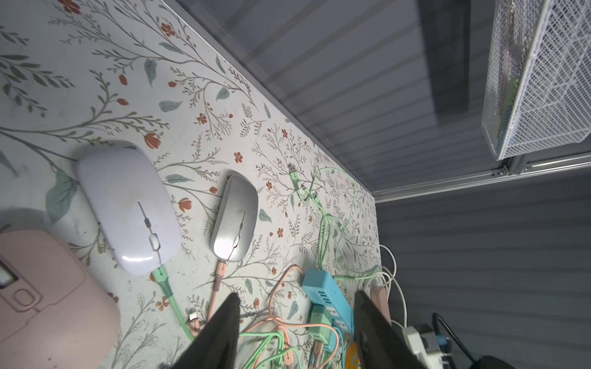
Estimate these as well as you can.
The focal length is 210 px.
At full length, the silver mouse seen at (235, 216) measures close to 4.3 inches.
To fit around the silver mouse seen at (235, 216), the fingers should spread 2.2 inches.
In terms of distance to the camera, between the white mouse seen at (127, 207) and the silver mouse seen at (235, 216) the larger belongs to the silver mouse.
